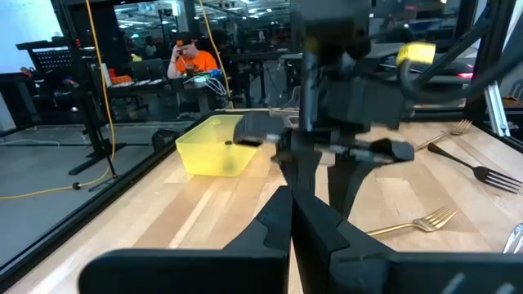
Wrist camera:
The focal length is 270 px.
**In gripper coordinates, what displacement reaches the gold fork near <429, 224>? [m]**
right 0.199; down 0.147; forward 0.185

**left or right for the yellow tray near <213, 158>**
left

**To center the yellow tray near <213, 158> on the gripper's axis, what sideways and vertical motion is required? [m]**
left 0.102; down 0.122

